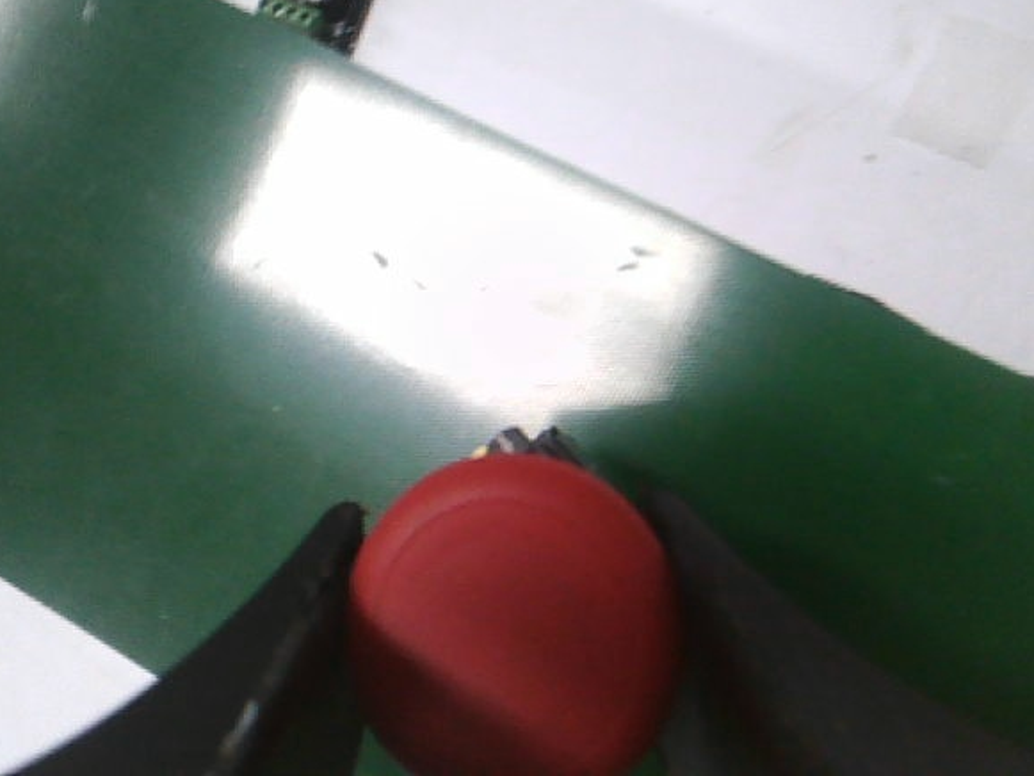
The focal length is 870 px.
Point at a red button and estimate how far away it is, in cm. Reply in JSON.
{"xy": [513, 618], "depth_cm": 8.9}
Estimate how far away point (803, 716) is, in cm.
6.7
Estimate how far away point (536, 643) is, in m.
0.088
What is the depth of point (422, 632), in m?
0.089
